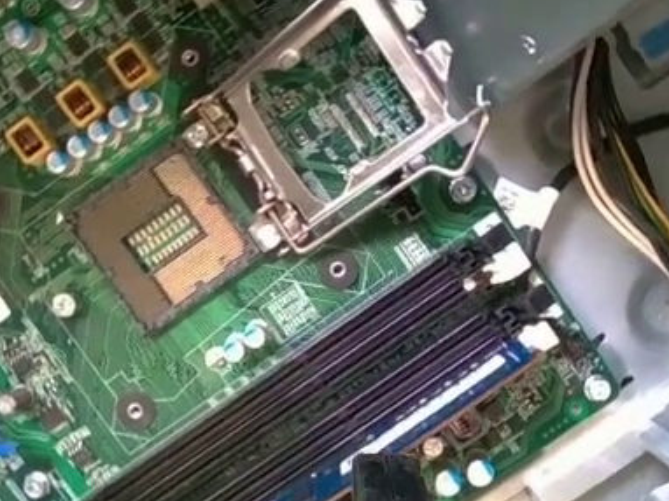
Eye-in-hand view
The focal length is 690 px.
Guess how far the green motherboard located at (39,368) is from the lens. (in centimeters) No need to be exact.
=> 21 centimeters.
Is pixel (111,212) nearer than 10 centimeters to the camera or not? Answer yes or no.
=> No.
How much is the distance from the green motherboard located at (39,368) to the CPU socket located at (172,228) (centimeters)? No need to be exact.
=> 6 centimeters.
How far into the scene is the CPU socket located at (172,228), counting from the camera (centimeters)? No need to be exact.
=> 21 centimeters.
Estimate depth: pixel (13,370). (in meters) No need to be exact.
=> 0.21 meters.
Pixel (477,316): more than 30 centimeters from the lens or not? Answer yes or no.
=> No.
